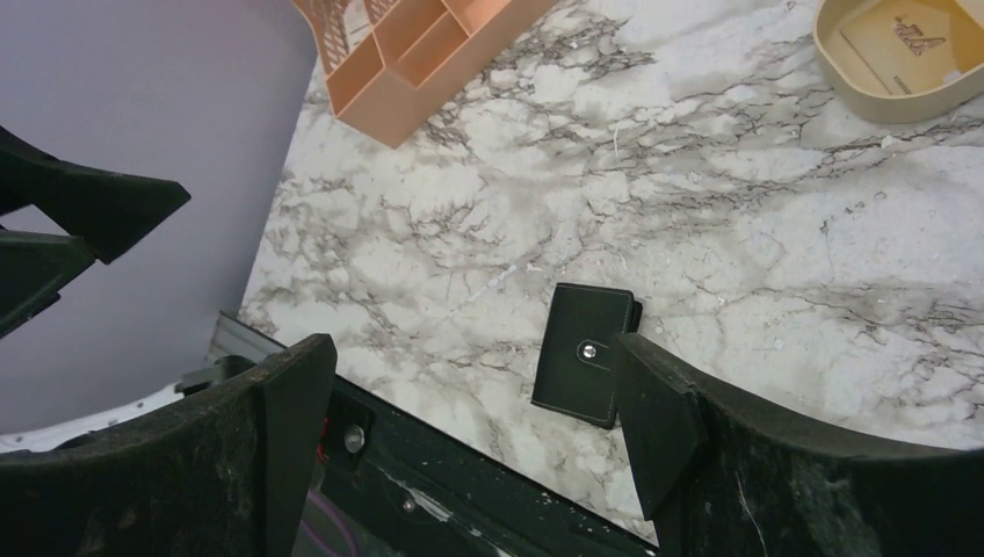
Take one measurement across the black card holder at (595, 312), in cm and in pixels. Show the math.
True size ≈ 10.3 cm
Edge pixels: (570, 414), (601, 288)
Apparent size = √((601 - 570)² + (414 - 288)²) = 130 px
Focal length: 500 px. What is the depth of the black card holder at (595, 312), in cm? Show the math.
Distance from the camera = focal length · true size / apparent size = 500 · 10.3 / 130 = 39.6 cm
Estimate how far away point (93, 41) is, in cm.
59.2
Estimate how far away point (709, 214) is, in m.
0.383
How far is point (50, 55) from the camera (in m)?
0.566
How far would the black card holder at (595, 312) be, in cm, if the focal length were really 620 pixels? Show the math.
Distance from the camera = focal length · true size / apparent size = 620 · 10.3 / 130 = 49.1 cm
